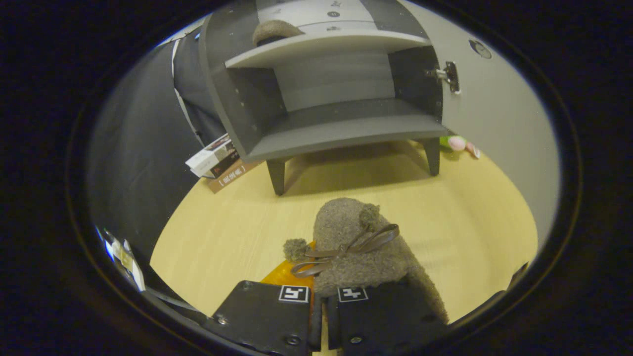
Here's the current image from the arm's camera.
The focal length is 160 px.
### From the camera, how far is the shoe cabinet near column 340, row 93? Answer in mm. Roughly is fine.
roughly 426 mm

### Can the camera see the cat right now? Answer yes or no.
no

